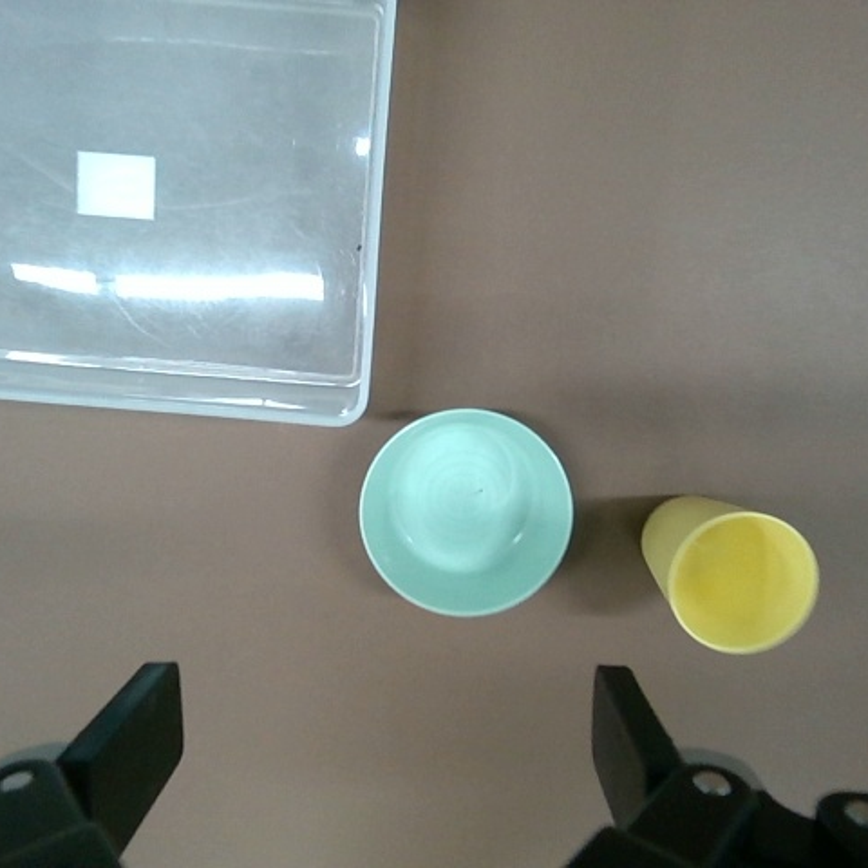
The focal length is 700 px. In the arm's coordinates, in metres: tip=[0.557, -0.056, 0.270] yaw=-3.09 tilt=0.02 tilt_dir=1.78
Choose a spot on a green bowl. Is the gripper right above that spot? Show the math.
Green bowl: pixel (467, 501)
Spot straight below the gripper: (413, 494)
Offset right in the picture ≈ 0.034 m
Offset up in the picture ≈ -0.006 m
Picture right, in the arm's axes = (cos(yaw), sin(yaw)) = (cos(-3.09), sin(-3.09)) = (-0.999, -0.052)
Picture up, in the arm's axes = (-sin(yaw), cos(yaw)) = (0.052, -0.999)
Move = offset right * picture right + offset up * picture up = 0.034 * (-0.999, -0.052) + (-0.006) * (0.052, -0.999) = (-0.034, 0.004) m
New position = tip + move = (0.557, -0.056) + (-0.034, 0.004) = (0.523, -0.052) m
Length of the move = sqrt((-0.034)^2 + 0.004^2) = 0.034 m
Lined up (within 0.02 m)? 0.034 >= 0.02, so no
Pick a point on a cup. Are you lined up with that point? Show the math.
Cup: pixel (736, 570)
Spot straight below the gripper: (413, 494)
Offset right in the picture ≈ 0.195 m
Offset up in the picture ≈ -0.047 m
Picture right, in the arm's axes = (cos(yaw), sin(yaw)) = (cos(-3.09), sin(-3.09)) = (-0.999, -0.052)
Picture up, in the arm's axes = (-sin(yaw), cos(yaw)) = (0.052, -0.999)
Move = offset right * picture right + offset up * picture up = 0.195 * (-0.999, -0.052) + (-0.047) * (0.052, -0.999) = (-0.197, 0.037) m
New position = tip + move = (0.557, -0.056) + (-0.197, 0.037) = (0.360, -0.019) m
Length of the move = sqrt((-0.197)^2 + 0.037^2) = 0.200 m
Lined up (within 0.02 m)? 0.200 >= 0.02, so no
